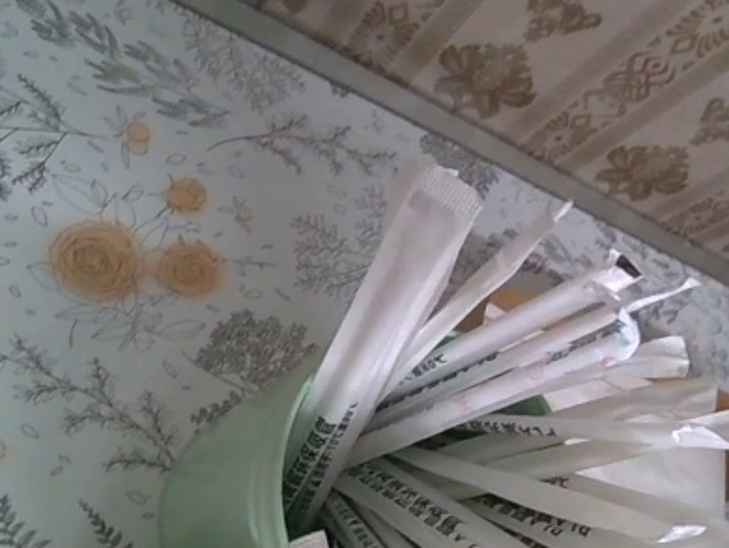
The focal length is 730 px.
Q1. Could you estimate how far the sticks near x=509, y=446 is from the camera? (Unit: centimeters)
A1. 23.9 centimeters

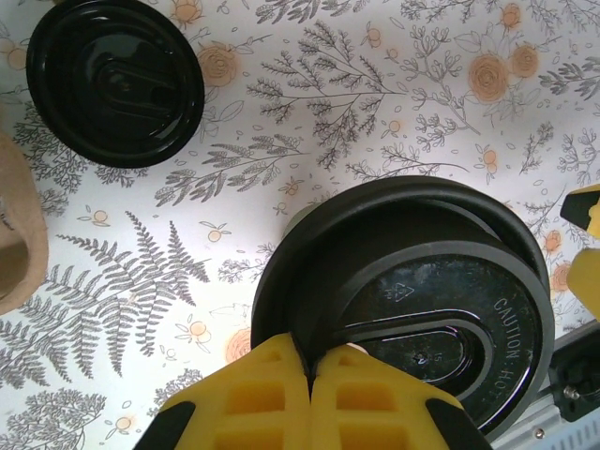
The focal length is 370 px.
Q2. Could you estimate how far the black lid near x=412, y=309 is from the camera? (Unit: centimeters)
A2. 9.2 centimeters

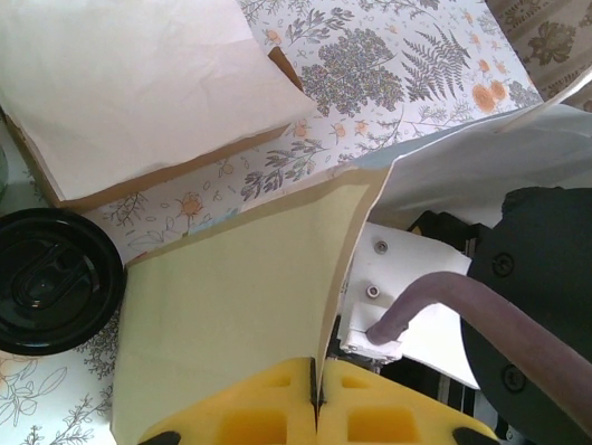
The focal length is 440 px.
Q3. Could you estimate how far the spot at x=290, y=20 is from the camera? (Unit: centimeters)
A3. 46.4 centimeters

